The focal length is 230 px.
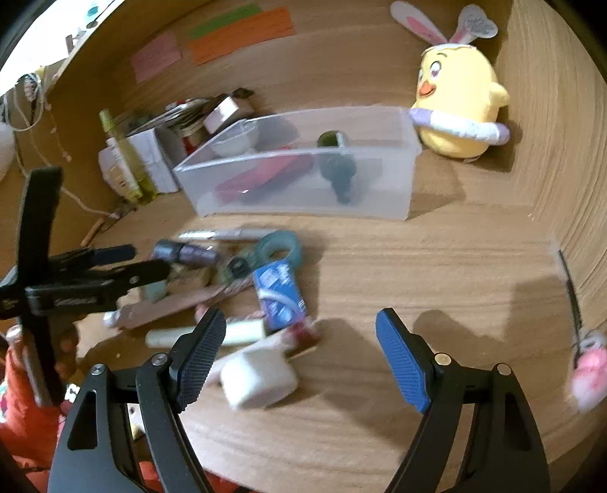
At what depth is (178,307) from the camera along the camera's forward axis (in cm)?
17.2

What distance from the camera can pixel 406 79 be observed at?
292mm

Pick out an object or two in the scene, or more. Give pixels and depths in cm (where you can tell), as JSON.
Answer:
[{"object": "wooden side wall", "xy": [562, 152]}, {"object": "teal tape ring", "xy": [279, 248]}, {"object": "blue packet", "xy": [279, 294], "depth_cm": 16.3}, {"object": "white tape roll", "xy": [258, 376], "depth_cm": 10.4}]

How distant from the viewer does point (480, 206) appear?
19.5 cm

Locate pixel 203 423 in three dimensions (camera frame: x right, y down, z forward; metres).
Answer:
(-0.064, 0.114, 0.116)

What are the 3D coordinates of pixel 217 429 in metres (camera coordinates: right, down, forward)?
(-0.053, 0.114, 0.113)

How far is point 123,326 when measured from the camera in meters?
0.174

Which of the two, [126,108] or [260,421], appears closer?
[260,421]

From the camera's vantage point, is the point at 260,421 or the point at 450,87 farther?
the point at 450,87

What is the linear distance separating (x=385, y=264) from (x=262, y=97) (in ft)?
1.277

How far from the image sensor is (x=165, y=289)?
0.617 ft

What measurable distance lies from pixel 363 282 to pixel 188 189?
0.733ft

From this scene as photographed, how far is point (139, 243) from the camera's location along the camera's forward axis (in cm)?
29.3

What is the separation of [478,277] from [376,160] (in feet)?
0.410

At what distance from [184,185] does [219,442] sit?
264 millimetres

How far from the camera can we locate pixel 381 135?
0.936 feet

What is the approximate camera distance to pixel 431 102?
8.52 inches

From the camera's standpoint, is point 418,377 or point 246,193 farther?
point 246,193
